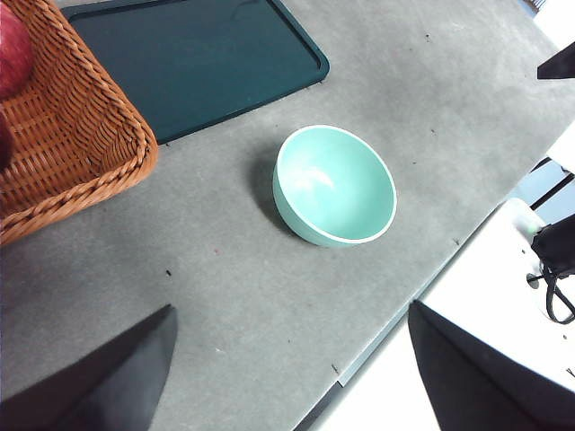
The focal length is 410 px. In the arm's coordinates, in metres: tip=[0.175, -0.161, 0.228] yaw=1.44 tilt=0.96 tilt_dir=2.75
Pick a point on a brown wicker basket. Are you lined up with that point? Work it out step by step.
Brown wicker basket: pixel (84, 144)
Going straight down, the gripper lands at: (194, 405)
Gap right in the picture ≈ -0.115 m
Gap up in the picture ≈ 0.183 m
Picture right, in the arm's axes = (cos(yaw), sin(yaw)) = (cos(1.44), sin(1.44)) = (0.130, 0.991)
Picture up, in the arm's axes = (-sin(yaw), cos(yaw)) = (-0.991, 0.130)
Move = gap right × picture right + gap up × picture up = -0.115 × (0.130, 0.991) + 0.183 × (-0.991, 0.130) = (-0.196, -0.090) m
Goal = tip + move = (0.175, -0.161) + (-0.196, -0.090) = (-0.021, -0.251) m
Length of the move = √((-0.196)² + (-0.090)²) = 0.216 m
Lined up (within 0.02 m)? 0.216 ≥ 0.02, so no
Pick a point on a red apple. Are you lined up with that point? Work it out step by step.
Red apple: pixel (16, 57)
Going straight down, the gripper lands at: (194, 405)
Gap right in the picture ≈ -0.162 m
Gap up in the picture ≈ 0.208 m
Picture right, in the arm's axes = (cos(yaw), sin(yaw)) = (cos(1.44), sin(1.44)) = (0.130, 0.991)
Picture up, in the arm's axes = (-sin(yaw), cos(yaw)) = (-0.991, 0.130)
Move = gap right × picture right + gap up × picture up = -0.162 × (0.130, 0.991) + 0.208 × (-0.991, 0.130) = (-0.227, -0.134) m
Goal = tip + move = (0.175, -0.161) + (-0.227, -0.134) = (-0.052, -0.295) m
Length of the move = √((-0.227)² + (-0.134)²) = 0.264 m
Lined up (within 0.02 m)? 0.264 ≥ 0.02, so no
